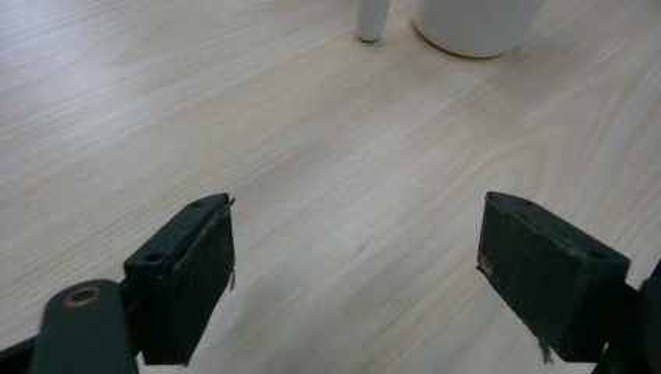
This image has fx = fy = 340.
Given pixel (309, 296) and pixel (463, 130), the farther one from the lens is pixel (463, 130).
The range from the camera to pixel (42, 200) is 13.7 cm.
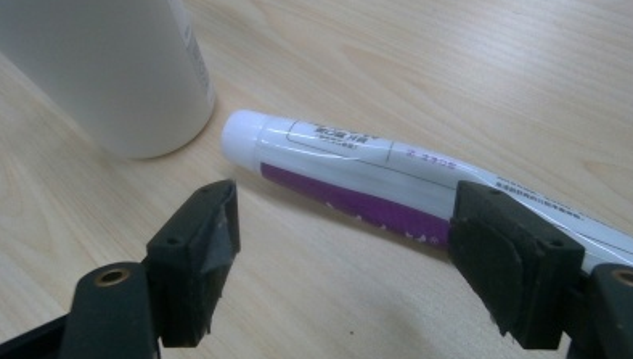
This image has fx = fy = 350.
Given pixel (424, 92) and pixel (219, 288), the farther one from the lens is pixel (424, 92).
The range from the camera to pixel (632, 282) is 6.3 cm.
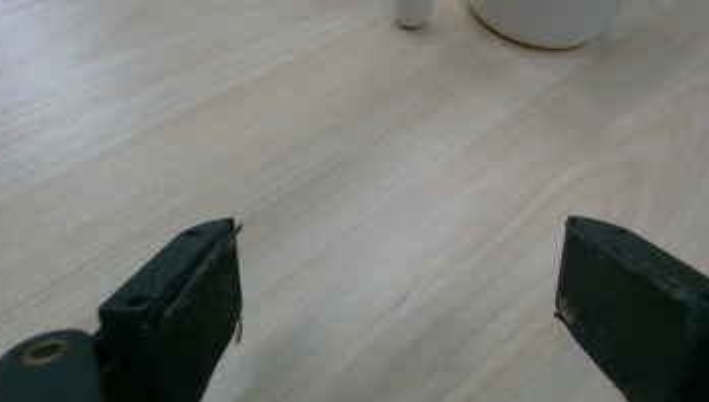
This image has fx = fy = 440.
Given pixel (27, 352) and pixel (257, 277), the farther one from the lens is pixel (257, 277).
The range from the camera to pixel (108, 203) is 14.8 cm.
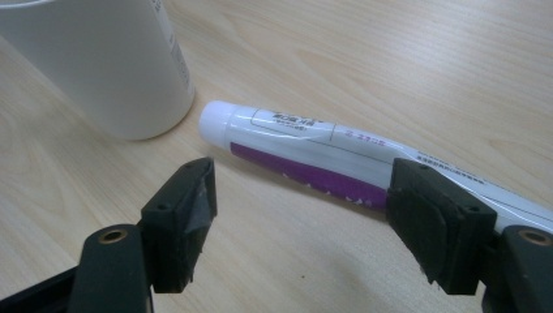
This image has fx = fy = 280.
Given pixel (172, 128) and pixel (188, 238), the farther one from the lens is pixel (172, 128).
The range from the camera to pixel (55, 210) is 16.9 cm.
